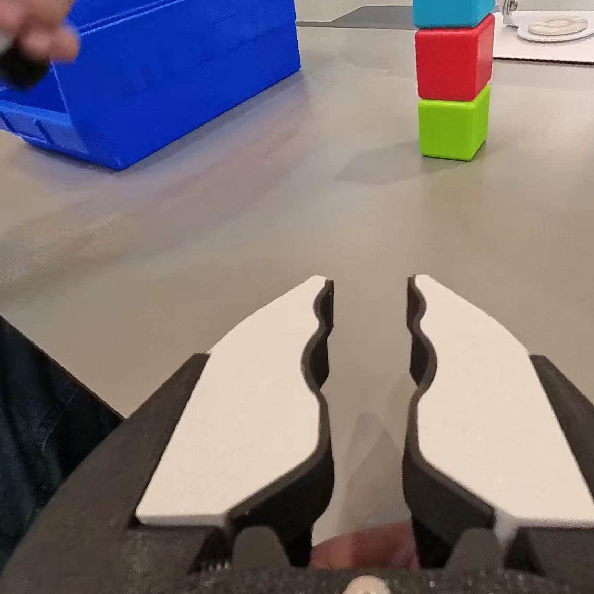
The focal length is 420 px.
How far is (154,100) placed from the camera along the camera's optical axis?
42.0 cm

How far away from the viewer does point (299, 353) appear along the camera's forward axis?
95 mm

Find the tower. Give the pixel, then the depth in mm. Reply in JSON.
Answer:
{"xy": [455, 27], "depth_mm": 256}

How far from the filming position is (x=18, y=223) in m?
0.392

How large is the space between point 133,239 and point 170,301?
87 millimetres

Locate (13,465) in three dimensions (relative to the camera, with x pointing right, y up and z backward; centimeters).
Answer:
(-19.6, -12.2, -34.0)

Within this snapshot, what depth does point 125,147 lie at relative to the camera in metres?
0.418

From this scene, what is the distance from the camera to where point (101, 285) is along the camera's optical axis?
29.6cm

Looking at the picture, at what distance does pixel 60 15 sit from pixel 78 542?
0.271 m

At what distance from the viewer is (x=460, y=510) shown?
0.062m

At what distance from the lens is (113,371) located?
23.7cm

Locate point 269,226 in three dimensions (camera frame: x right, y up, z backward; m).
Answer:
(-0.015, 0.048, -0.301)

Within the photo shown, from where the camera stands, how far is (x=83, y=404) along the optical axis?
367 millimetres
